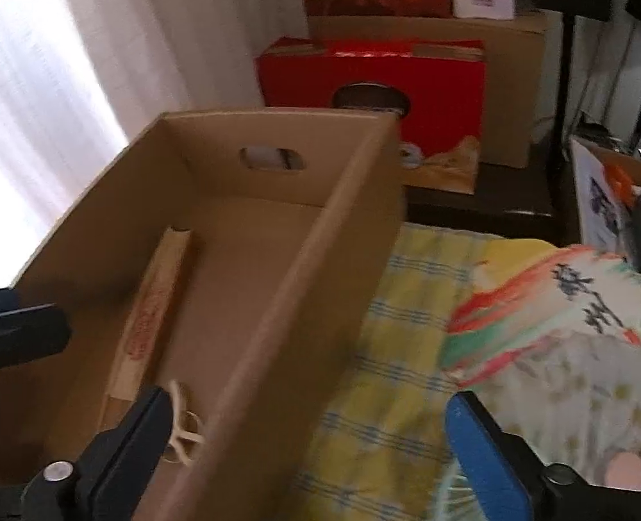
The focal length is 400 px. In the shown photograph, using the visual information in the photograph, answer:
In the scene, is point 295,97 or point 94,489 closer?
point 94,489

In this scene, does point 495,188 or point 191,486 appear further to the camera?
point 495,188

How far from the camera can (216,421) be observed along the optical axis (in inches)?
5.82

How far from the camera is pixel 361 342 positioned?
0.926 ft

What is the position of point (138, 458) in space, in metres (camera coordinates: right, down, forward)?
(-0.043, 0.046, 0.077)

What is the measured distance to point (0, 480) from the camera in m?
0.214

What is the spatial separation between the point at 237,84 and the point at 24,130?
246 mm

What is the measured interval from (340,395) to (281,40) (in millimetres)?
542

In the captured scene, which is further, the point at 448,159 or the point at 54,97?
the point at 448,159

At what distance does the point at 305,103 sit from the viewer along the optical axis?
56.1 cm

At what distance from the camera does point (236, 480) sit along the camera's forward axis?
0.155 meters

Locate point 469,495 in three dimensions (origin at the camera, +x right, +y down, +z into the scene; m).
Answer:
(0.077, 0.118, 0.163)

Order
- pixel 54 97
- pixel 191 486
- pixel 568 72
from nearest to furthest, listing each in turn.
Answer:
pixel 191 486 < pixel 54 97 < pixel 568 72

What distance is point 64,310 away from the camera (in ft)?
0.951

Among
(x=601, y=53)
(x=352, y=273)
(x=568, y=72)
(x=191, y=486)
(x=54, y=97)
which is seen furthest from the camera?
(x=601, y=53)

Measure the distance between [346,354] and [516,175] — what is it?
53.0cm

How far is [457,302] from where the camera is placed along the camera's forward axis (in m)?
0.288

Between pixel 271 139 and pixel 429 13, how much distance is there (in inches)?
14.63

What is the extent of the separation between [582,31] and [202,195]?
903 millimetres

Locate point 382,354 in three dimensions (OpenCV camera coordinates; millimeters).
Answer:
(44, 66, 274)

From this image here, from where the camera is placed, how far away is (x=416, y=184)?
2.056 feet

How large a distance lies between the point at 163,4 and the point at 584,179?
2.005ft

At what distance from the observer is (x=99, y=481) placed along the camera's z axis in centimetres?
6.2
